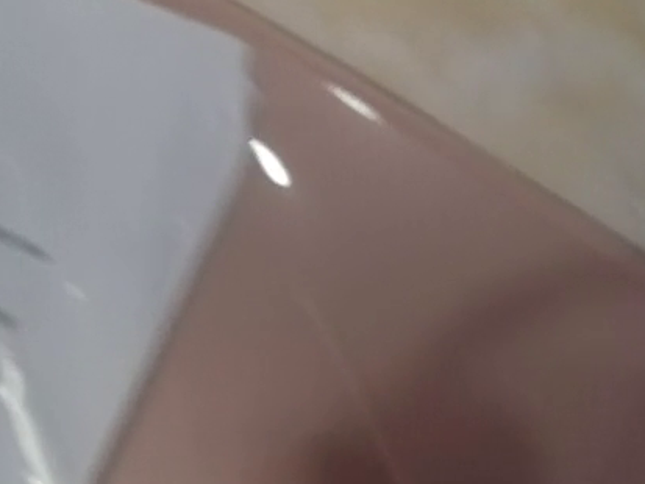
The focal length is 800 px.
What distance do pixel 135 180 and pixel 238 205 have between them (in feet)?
0.063

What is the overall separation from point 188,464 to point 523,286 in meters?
0.065

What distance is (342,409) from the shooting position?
13.2 cm

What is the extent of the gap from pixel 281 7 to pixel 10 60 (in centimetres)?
5.3

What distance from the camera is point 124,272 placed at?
0.449ft

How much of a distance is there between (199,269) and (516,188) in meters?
0.056

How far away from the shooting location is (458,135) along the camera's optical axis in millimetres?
136

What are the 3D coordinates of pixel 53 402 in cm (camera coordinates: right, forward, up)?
(-4.8, 13.6, -2.8)

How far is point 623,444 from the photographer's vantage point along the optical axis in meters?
0.128

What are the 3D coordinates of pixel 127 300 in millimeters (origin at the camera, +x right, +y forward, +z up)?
(-34, 136, -10)

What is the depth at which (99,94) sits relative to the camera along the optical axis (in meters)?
0.141

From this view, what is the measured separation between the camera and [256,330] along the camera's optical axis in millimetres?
134

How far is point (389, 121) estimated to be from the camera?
0.448 ft

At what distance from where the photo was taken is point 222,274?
13.6 centimetres

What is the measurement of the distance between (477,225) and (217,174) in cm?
4.5

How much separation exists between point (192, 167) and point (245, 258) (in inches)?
0.73

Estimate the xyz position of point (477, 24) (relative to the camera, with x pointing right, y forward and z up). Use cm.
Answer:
(2.7, 13.7, 3.9)

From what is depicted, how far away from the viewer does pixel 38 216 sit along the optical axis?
13.9 cm
